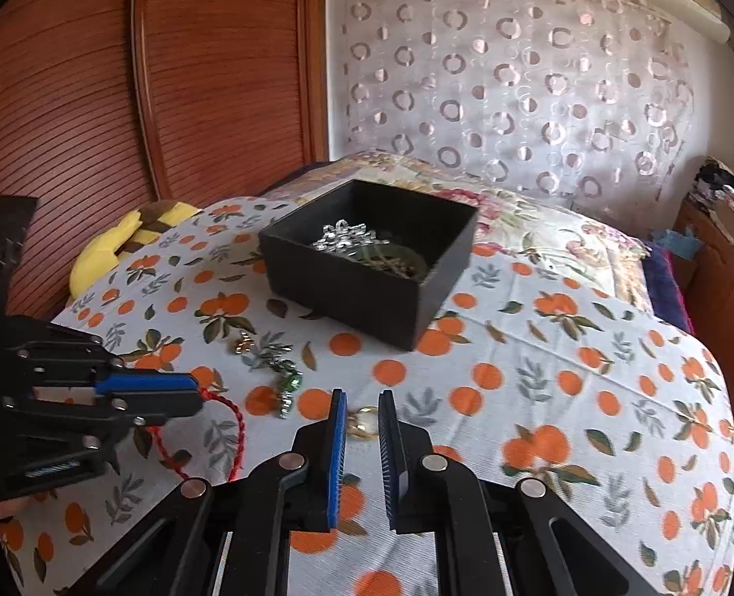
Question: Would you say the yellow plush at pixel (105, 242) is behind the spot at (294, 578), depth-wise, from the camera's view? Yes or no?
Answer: Yes

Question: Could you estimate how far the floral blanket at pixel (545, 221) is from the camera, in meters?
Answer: ~0.994 m

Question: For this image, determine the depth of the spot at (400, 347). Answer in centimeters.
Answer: ~20.6 cm

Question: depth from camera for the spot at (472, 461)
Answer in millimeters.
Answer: ~144 mm

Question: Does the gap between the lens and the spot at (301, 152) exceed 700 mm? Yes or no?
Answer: Yes

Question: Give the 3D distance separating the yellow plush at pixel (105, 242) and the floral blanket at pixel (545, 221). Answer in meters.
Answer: ~1.257 m

